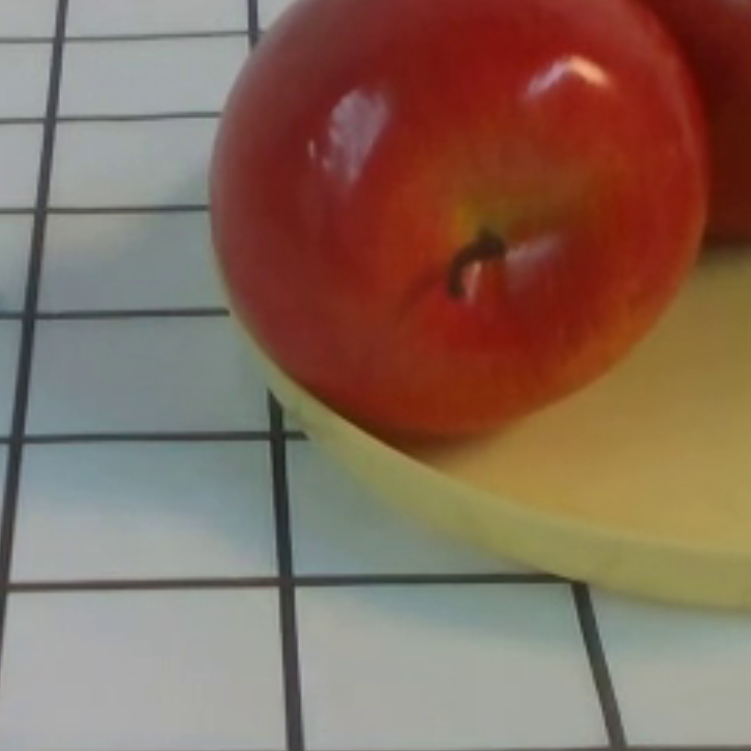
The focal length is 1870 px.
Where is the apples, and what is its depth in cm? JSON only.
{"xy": [457, 175], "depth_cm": 28.9}
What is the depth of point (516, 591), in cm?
31.0
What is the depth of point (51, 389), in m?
0.36
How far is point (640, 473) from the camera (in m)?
0.33
